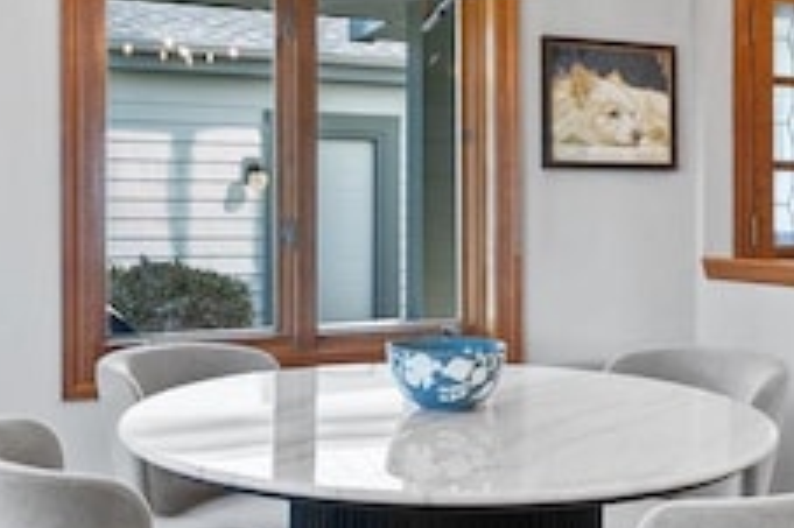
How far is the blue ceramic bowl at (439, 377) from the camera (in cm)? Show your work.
Edge pixels: (387, 363), (505, 363)
Real size ≈ 22.2 cm
Size in pixels = 505 - 387 = 118 px
Focal length ≈ 1150 px
Depth = focal length * real size / size in pixels = 1150 * 22.2 / 118 = 216.4 cm
